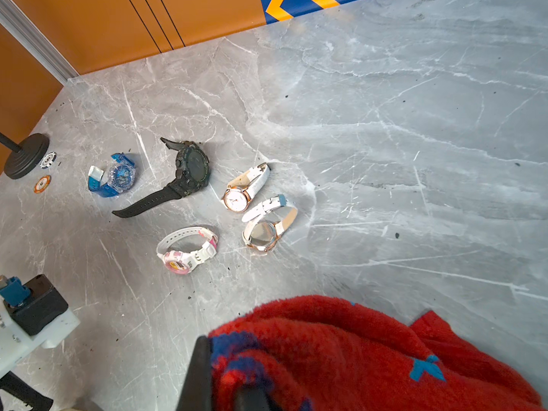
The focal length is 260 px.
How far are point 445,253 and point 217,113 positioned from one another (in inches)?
13.03

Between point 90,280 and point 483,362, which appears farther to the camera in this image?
point 90,280

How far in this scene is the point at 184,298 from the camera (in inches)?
10.52

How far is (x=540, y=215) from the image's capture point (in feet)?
0.76

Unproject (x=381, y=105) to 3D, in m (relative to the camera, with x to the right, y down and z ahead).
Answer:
(0.121, -0.109, 0.323)

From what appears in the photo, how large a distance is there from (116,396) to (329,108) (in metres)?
0.38

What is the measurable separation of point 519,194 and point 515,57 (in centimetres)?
15.6

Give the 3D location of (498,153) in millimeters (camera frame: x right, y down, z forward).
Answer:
(196, -43, 262)

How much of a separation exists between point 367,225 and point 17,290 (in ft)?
0.99

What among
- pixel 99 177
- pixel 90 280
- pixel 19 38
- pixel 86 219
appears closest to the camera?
pixel 90 280

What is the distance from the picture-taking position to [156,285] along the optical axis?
0.28 m

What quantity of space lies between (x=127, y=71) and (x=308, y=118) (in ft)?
1.61

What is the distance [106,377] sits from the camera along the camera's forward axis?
0.24 meters

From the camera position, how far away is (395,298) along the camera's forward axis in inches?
8.84

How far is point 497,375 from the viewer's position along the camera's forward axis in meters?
0.18

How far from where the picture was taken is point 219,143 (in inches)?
14.44

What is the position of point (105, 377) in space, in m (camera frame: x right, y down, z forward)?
(-0.177, 0.169, 0.246)

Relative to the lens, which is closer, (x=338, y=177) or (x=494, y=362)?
(x=494, y=362)

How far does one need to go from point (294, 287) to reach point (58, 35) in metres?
0.84

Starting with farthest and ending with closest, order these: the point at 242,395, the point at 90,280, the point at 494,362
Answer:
the point at 90,280
the point at 494,362
the point at 242,395

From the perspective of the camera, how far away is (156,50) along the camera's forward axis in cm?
60.2

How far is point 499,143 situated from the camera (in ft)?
0.88

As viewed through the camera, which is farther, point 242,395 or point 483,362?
point 483,362
